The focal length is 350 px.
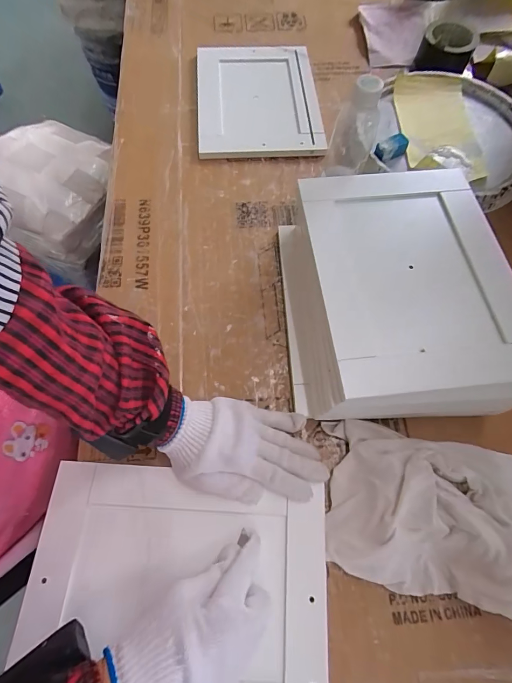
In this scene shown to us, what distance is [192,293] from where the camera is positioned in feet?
1.582

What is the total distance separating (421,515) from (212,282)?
14.48 inches

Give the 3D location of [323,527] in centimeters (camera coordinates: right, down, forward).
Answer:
(7.0, 19.2, 36.3)

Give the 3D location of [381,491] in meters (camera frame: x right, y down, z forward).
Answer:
(0.128, 0.153, 0.359)

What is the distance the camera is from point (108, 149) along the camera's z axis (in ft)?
2.578

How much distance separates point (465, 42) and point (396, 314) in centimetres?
47.1

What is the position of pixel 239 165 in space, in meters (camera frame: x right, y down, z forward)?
(-0.028, -0.289, 0.577)

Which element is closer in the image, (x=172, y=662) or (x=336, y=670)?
(x=172, y=662)

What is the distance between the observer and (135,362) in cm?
31.6

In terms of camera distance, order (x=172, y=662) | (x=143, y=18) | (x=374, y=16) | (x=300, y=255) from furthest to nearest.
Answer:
(x=143, y=18) → (x=374, y=16) → (x=300, y=255) → (x=172, y=662)

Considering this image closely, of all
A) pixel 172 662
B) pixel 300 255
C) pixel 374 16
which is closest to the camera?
pixel 172 662

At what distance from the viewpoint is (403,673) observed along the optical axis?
325 mm

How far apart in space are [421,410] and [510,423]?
203 millimetres

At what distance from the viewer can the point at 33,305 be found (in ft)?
0.698

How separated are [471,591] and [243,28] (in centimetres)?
95.0

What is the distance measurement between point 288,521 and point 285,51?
2.505 feet

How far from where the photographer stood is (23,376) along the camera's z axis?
0.217 metres

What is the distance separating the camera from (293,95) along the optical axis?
2.249 feet

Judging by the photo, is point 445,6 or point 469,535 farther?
point 445,6

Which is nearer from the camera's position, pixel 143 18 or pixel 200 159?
pixel 200 159

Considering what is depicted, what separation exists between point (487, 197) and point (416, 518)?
450mm

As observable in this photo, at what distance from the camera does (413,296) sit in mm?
545

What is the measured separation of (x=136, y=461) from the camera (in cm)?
39.7
